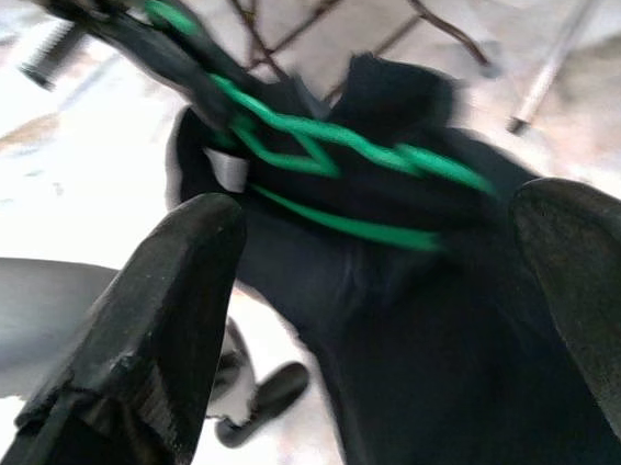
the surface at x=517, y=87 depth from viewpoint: 0.98m
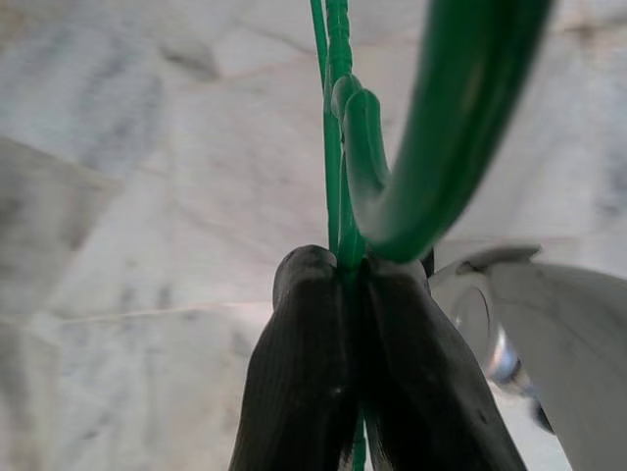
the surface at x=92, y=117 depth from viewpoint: 0.77m
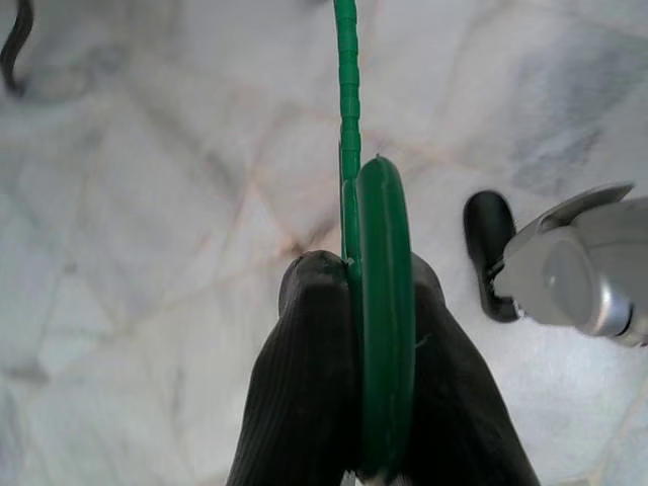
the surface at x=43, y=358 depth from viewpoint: 0.83m
